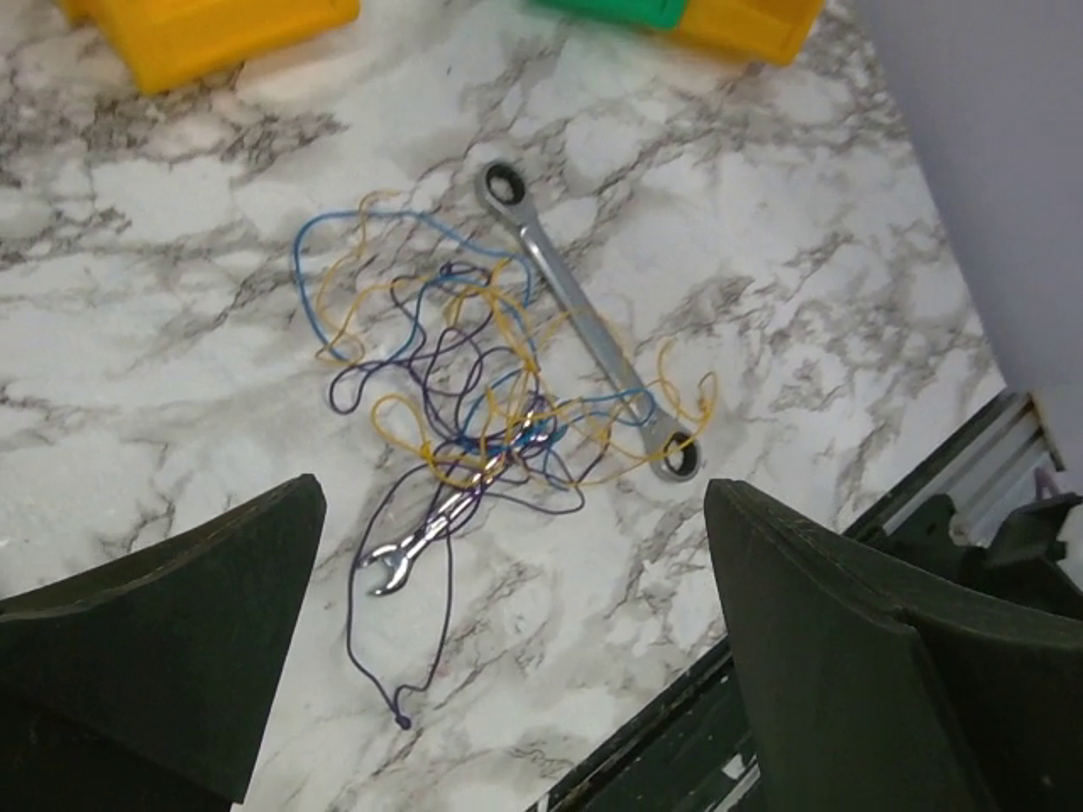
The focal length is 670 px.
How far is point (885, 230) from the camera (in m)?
0.605
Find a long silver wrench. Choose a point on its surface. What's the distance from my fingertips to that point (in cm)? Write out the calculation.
Where the fingertips would meet: at (517, 497), depth ≈ 14.9 cm
Long silver wrench: at (670, 447), depth ≈ 43.5 cm
Ahead = object depth − fingertip depth = 43.5 − 14.9 = 28.6 cm
Right of the fingertips ≈ 8.8 cm
Down from the fingertips ≈ 0.3 cm
Total distance = √(ahead² + right² + down²) = √(28.6² + 8.8² + 0.3²) = 29.9 cm
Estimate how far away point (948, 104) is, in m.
0.633
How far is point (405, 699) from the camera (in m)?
0.330
